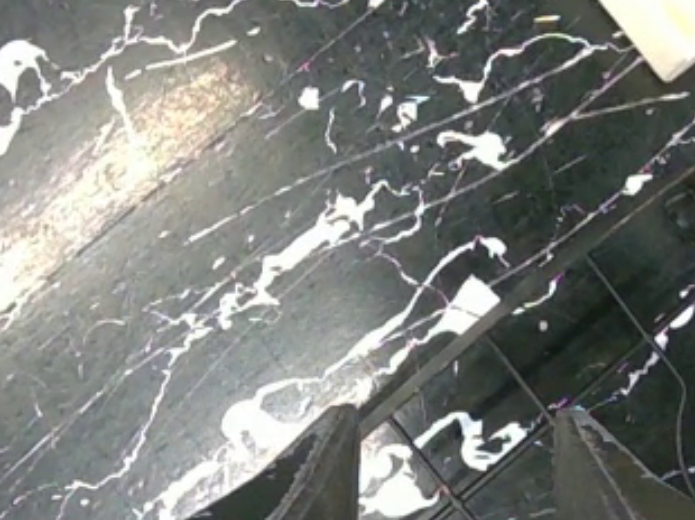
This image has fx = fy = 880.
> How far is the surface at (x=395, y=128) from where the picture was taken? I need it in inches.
approximately 10.7 in
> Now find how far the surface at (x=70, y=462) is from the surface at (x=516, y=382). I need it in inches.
approximately 5.5 in
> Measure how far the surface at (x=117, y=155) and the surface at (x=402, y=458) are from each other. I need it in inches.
approximately 5.0 in
